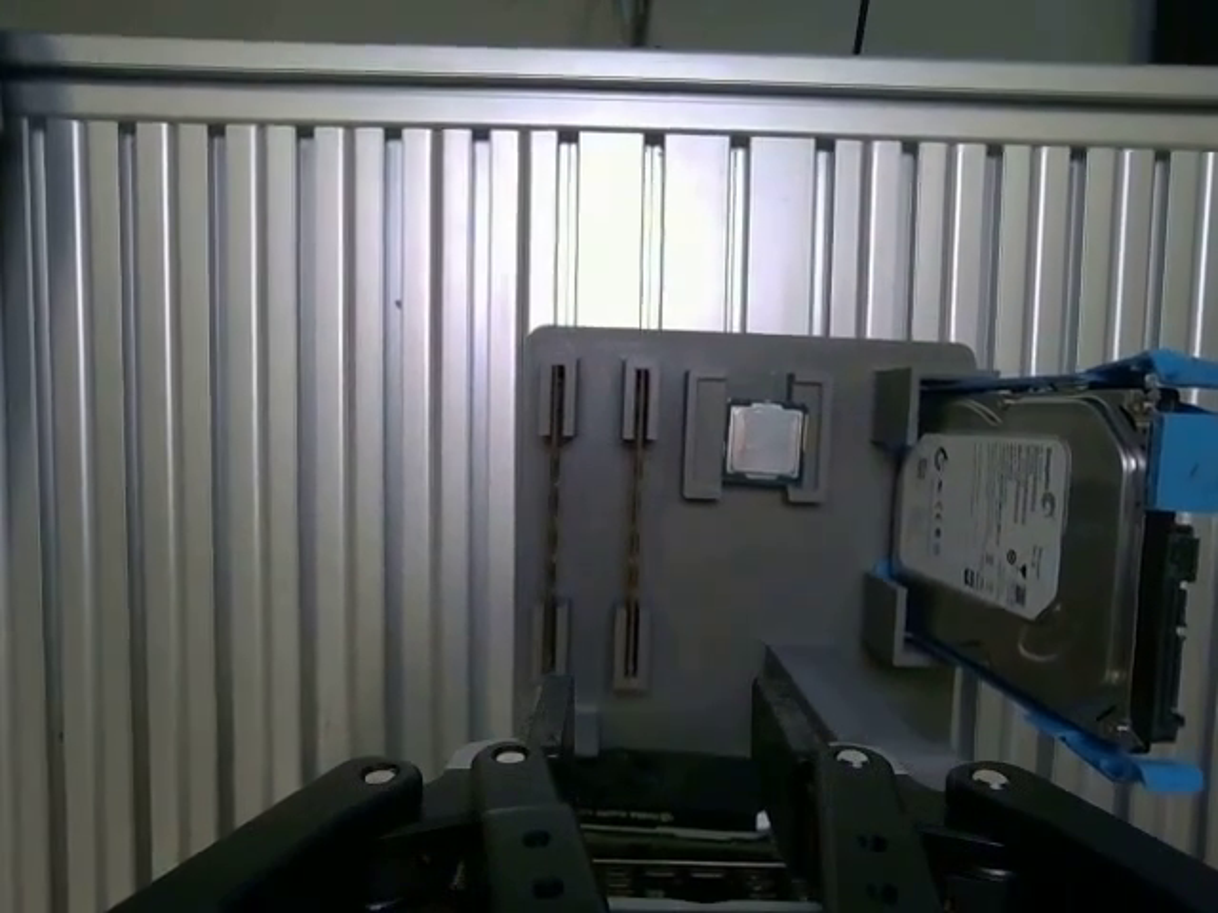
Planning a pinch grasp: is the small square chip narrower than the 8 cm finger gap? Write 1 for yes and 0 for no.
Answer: 1
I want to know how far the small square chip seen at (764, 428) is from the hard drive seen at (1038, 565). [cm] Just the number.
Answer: 12.5
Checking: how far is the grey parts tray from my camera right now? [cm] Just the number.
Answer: 34.4
